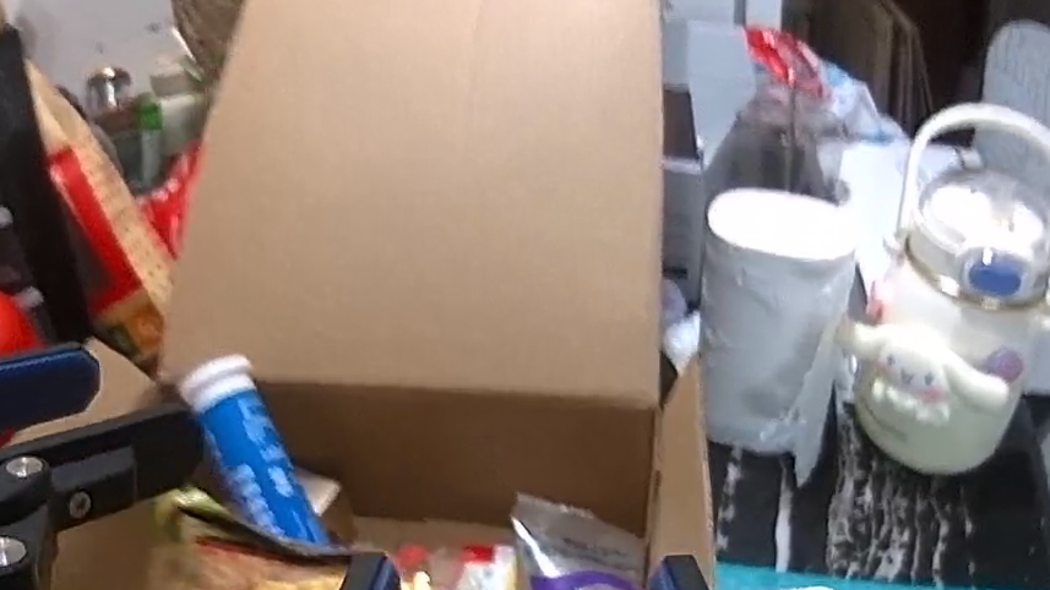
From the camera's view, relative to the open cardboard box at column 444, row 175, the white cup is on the right.
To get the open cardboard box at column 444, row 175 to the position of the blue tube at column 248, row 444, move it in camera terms 7.5 centimetres to the left, 11.6 centimetres down and 3.7 centimetres back.
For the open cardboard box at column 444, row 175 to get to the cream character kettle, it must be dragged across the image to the right.
